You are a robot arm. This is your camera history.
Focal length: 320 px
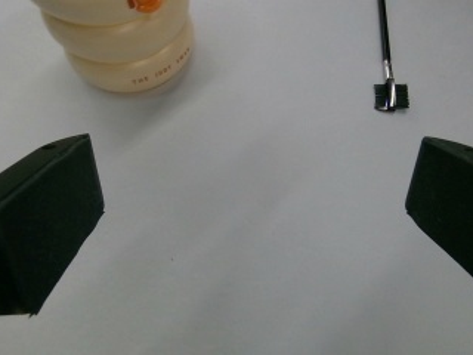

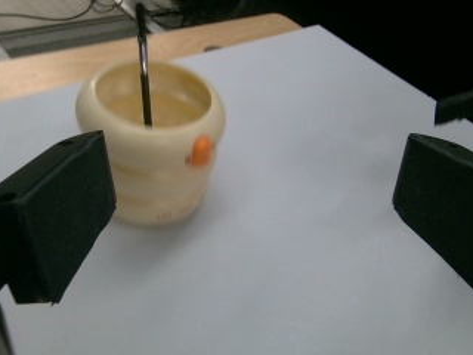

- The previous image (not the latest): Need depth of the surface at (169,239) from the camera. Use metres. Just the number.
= 0.21
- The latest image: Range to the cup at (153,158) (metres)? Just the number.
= 0.20
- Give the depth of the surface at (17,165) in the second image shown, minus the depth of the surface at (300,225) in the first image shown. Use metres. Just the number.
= 0.05
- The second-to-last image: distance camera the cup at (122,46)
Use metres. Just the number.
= 0.21
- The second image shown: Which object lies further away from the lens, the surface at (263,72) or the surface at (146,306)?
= surface at (263,72)
